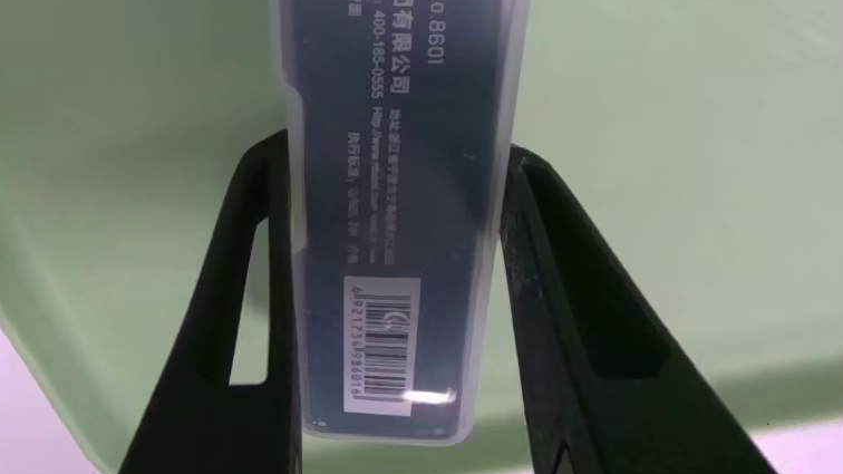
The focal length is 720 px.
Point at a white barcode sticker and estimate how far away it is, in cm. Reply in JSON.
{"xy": [383, 342], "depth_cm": 15.6}
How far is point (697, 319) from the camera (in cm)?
16.7
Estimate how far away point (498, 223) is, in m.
0.143
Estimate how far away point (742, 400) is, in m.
0.175
